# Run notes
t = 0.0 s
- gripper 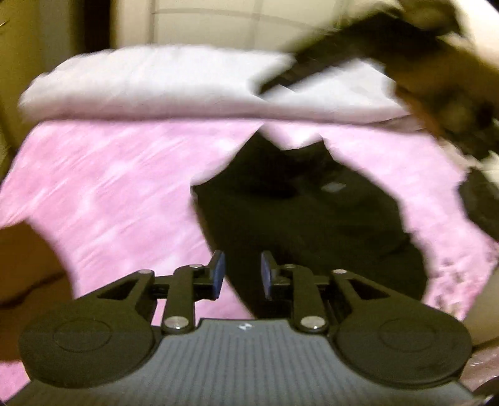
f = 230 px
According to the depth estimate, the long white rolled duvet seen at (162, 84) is 0.578 metres from the camera.
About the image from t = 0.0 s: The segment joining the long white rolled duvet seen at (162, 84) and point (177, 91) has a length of 0.050 metres.
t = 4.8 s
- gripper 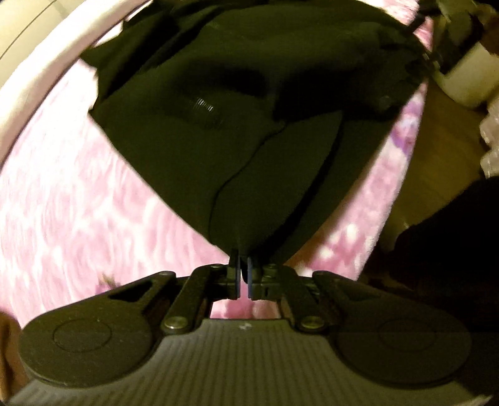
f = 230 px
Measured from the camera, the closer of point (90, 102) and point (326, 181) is point (326, 181).
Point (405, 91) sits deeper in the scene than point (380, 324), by 0.127 metres.
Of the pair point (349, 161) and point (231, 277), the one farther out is point (349, 161).
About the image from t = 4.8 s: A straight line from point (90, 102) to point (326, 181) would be 0.372 metres long.
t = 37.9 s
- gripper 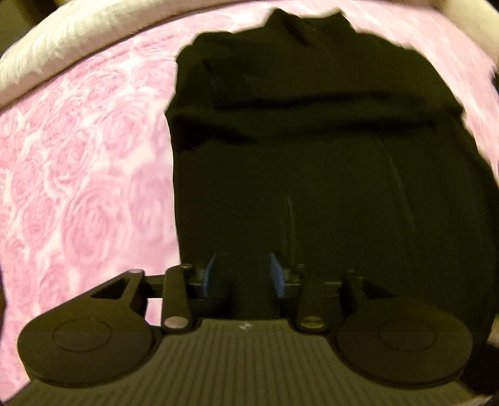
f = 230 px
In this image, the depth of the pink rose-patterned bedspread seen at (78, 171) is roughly 0.274 metres.
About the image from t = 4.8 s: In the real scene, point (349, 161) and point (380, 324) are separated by 0.146 metres, point to point.
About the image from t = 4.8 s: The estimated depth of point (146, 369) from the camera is 0.037 metres.
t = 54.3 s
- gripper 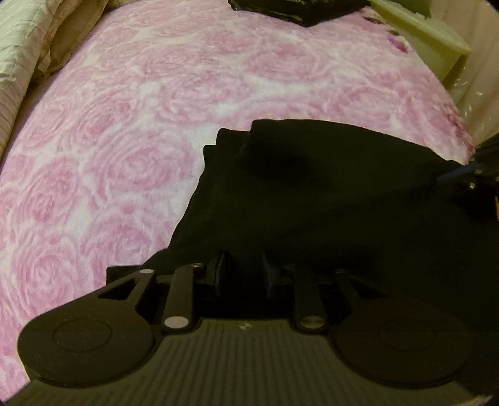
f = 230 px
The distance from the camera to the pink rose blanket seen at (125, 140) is 0.242 metres.
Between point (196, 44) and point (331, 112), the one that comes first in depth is point (331, 112).
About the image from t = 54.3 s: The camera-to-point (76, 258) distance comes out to 0.188 metres.
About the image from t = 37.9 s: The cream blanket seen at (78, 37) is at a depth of 0.323 metres.
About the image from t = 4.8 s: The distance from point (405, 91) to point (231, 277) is 0.234 metres.
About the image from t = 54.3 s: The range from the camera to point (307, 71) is 0.273 metres.
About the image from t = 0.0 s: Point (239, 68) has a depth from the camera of 0.780 metres.
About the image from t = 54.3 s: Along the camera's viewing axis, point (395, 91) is 0.254 metres out.
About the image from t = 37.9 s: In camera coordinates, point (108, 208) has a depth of 0.251 metres.
